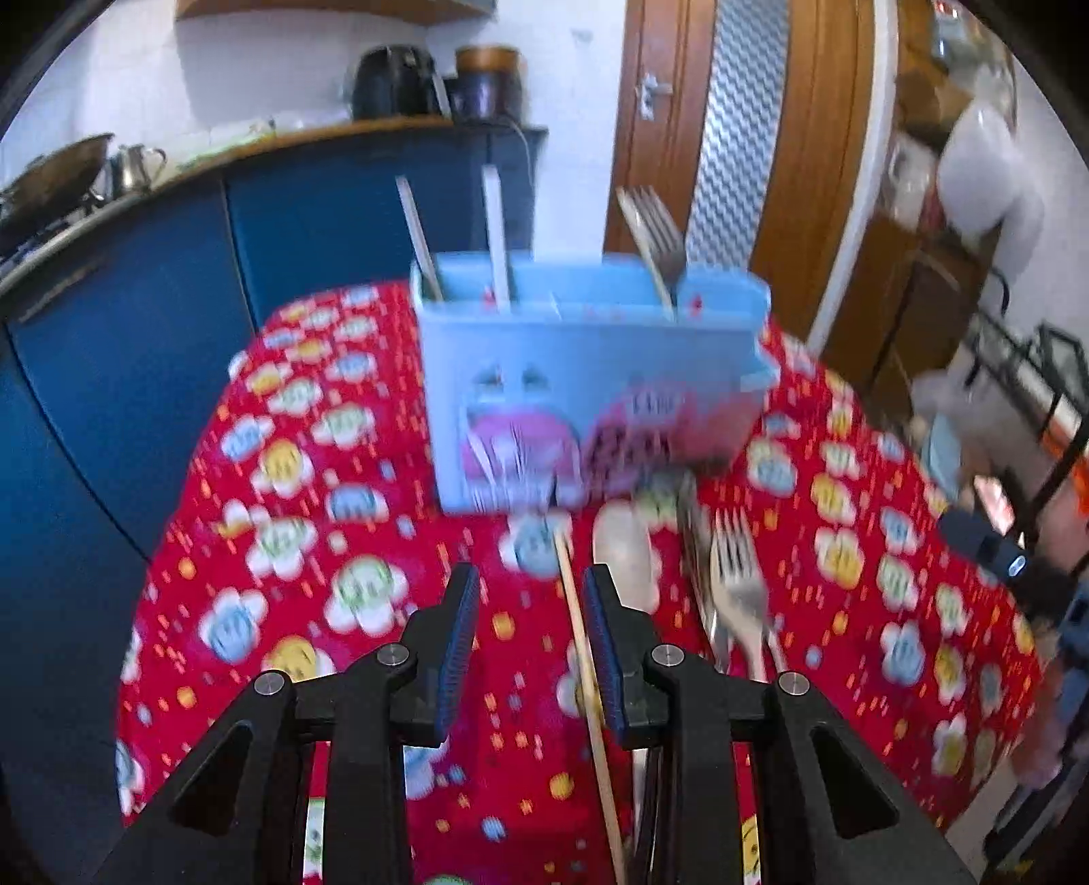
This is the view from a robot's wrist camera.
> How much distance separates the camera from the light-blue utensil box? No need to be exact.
Roughly 17 cm
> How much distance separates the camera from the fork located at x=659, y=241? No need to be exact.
Roughly 19 cm
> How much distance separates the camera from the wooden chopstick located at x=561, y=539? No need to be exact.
Roughly 20 cm
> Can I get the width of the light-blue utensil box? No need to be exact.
Roughly 12 cm
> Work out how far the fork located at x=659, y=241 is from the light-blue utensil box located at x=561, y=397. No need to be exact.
Roughly 11 cm
